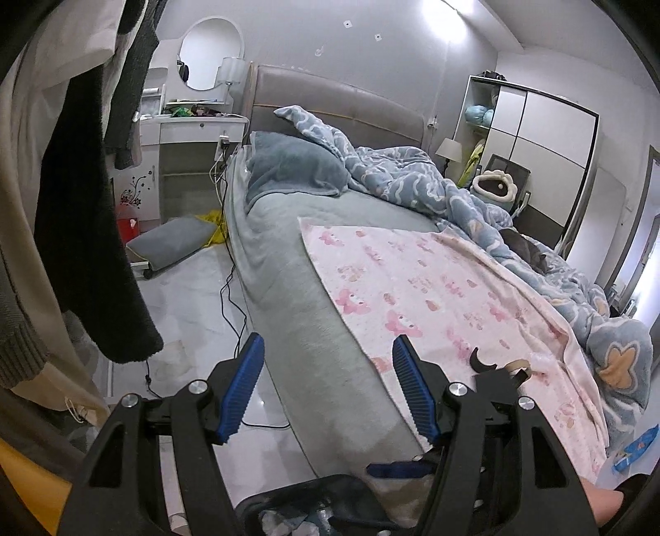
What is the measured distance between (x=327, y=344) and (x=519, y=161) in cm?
244.6

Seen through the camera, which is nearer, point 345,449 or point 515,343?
point 345,449

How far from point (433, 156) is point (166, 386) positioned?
8.850ft

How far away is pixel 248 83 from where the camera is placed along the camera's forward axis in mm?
1169

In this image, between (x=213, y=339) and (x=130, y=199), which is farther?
(x=130, y=199)

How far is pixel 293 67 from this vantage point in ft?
4.259

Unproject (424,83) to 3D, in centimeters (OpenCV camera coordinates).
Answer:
(88.3, -173.7, 172.1)

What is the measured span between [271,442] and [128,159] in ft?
3.146

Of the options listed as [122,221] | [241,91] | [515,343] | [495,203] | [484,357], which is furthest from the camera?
[495,203]

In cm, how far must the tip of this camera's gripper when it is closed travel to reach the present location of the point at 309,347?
31.1

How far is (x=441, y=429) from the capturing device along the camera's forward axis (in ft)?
0.209

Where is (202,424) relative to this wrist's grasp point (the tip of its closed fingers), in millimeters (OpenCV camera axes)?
(-39, 12, -69)

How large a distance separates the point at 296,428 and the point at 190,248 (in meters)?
1.013

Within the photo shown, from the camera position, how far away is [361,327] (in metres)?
0.377

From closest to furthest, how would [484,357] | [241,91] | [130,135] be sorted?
[484,357]
[130,135]
[241,91]

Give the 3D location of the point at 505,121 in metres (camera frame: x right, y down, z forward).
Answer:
(1.731, -1.481, 1.680)

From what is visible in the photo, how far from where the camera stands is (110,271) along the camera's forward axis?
277 mm

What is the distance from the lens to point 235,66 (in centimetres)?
101.0

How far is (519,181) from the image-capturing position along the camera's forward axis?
165.6cm

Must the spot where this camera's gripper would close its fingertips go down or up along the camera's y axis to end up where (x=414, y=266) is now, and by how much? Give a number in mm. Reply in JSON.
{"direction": "up", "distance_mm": 49}

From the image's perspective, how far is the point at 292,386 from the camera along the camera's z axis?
0.484 m

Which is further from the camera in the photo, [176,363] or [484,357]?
[176,363]

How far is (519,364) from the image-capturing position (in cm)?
28.6

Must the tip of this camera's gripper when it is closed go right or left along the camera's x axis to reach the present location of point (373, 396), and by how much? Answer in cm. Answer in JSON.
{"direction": "right", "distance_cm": 6.0}

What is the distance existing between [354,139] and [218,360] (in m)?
1.609

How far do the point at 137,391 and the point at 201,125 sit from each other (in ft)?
4.125

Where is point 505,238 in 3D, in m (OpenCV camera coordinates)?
(0.737, -0.145, 0.860)
